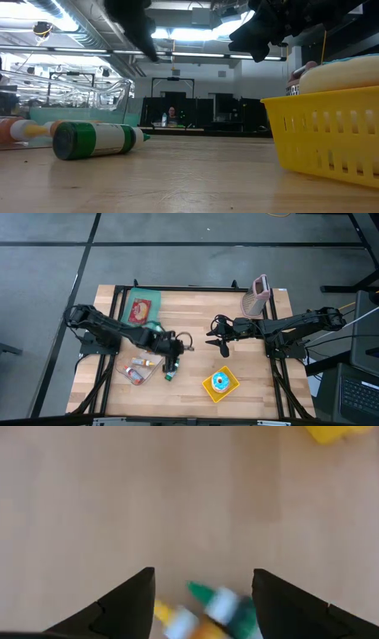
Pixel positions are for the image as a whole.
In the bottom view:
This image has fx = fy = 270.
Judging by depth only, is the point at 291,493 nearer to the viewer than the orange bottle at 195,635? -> No.
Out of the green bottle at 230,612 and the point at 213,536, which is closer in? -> That's the green bottle at 230,612.
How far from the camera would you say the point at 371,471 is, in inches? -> Its depth is about 10.5 inches.
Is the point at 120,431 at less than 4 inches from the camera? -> No.
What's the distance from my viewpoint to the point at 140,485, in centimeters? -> That's 26.0 centimeters.
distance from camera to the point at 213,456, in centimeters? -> 26.6 centimeters or so.
